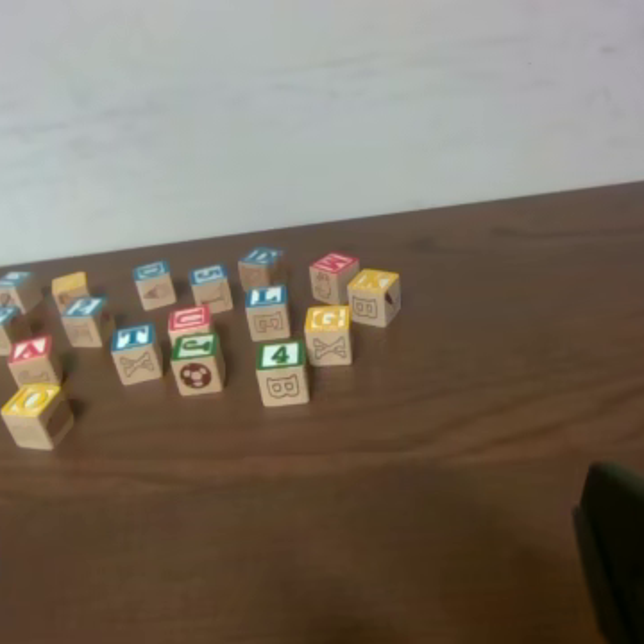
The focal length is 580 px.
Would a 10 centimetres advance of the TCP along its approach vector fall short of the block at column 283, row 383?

Yes.

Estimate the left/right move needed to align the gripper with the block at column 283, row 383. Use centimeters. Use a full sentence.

With respect to the gripper tips, the lateral displacement of the block at column 283, row 383 is 0.8 centimetres right.

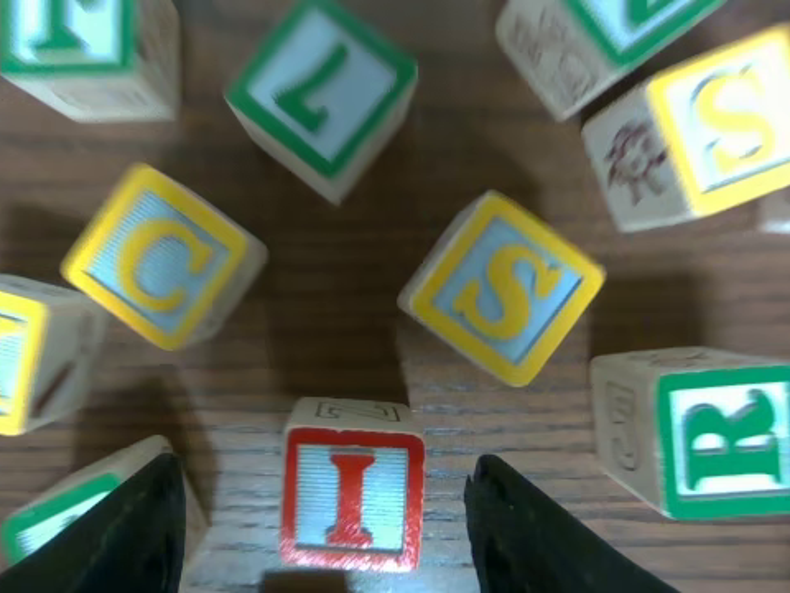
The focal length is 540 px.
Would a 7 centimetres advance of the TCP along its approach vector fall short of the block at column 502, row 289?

No.

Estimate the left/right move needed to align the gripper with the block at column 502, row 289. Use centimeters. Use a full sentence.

With respect to the gripper tips, the lateral displacement of the block at column 502, row 289 is 3.8 centimetres right.

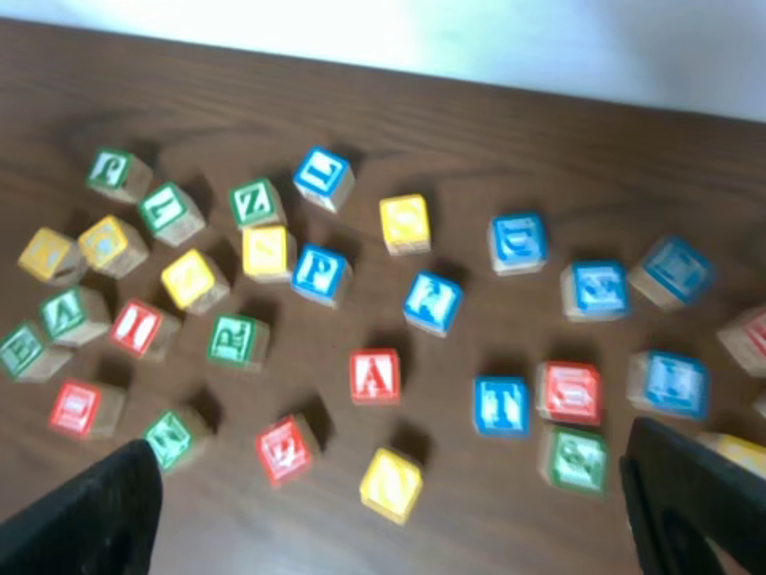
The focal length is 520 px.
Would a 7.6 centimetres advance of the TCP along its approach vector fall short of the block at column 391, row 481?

Yes.

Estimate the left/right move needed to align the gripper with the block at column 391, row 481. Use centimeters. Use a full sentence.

With respect to the gripper tips, the lateral displacement of the block at column 391, row 481 is 0.7 centimetres right.

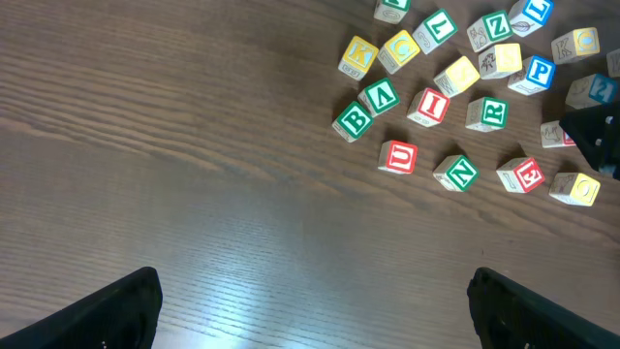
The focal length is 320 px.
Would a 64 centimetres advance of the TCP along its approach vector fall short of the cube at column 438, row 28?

No.

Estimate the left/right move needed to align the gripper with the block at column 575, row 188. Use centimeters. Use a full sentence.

With respect to the gripper tips, the lateral displacement of the block at column 575, row 188 is 29.7 centimetres right.

